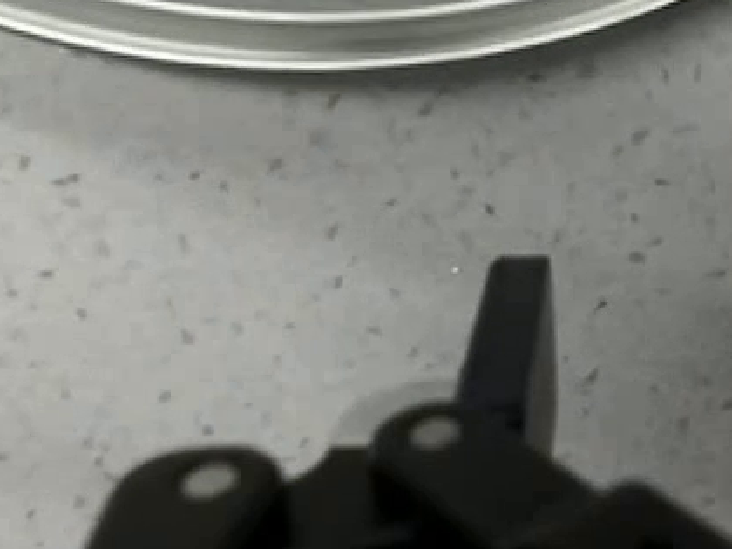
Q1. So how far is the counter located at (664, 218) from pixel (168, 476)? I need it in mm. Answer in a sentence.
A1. The counter located at (664, 218) and pixel (168, 476) are 141mm apart.

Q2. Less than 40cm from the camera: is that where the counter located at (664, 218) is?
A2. yes

